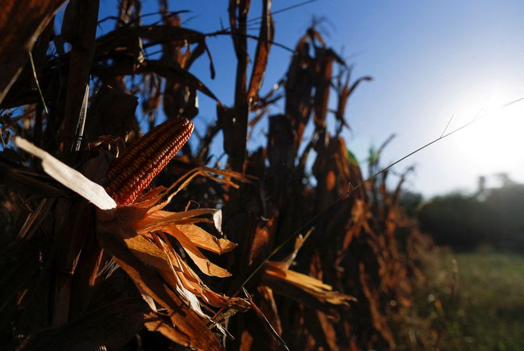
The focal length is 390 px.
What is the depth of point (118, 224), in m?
0.412
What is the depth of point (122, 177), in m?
0.454
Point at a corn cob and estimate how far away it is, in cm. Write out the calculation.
Location: (146, 160)
Edges: (110, 195), (187, 118)
Span in pixels = sqrt((187 - 110)^2 + (195 - 118)^2) = 109 px
True span ≈ 13.4 cm
Distance = focal length * true span / span in pixels = 390 * 13.4 / 109 = 47.9 cm
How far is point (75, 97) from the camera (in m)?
0.483
